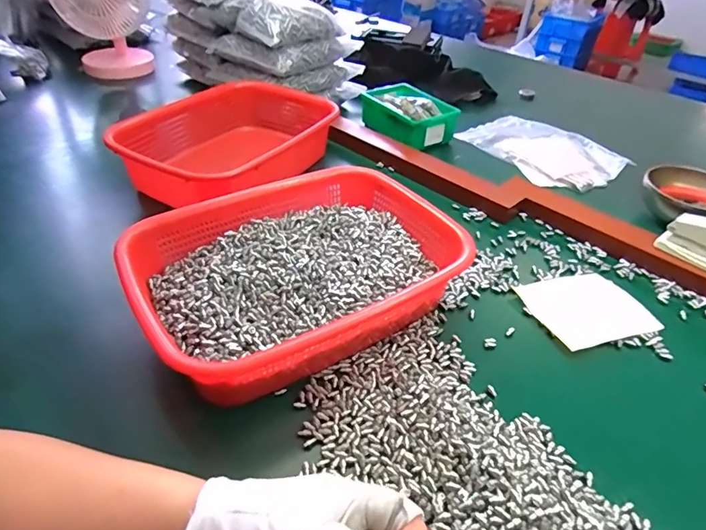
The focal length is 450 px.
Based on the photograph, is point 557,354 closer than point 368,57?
Yes

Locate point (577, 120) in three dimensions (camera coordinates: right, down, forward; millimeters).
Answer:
(460, -297, 944)

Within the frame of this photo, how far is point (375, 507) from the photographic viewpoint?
232mm

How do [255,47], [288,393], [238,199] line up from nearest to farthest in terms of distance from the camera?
1. [288,393]
2. [238,199]
3. [255,47]

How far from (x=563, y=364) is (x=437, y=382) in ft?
0.39

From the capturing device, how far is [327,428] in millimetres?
335

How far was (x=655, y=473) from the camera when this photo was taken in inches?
12.89

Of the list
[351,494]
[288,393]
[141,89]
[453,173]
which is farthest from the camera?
[141,89]

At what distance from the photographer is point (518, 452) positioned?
1.061 ft

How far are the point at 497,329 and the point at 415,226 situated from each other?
152 mm

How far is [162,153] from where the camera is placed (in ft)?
2.10

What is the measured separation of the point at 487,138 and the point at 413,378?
529mm

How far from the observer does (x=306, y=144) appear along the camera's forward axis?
61.1 centimetres

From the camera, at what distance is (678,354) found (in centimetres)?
41.6

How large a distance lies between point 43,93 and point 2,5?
47.4 cm

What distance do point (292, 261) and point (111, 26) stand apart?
2.764 ft

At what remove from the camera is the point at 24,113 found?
806mm

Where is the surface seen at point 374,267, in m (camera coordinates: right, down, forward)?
(0.020, 0.002, 0.427)

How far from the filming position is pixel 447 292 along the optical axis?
1.513ft

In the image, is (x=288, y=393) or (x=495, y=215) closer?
(x=288, y=393)

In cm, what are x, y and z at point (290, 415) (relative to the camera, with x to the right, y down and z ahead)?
(-4.9, 11.7, 34.6)

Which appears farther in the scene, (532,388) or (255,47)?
(255,47)

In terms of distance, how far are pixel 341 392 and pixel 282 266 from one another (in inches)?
5.07
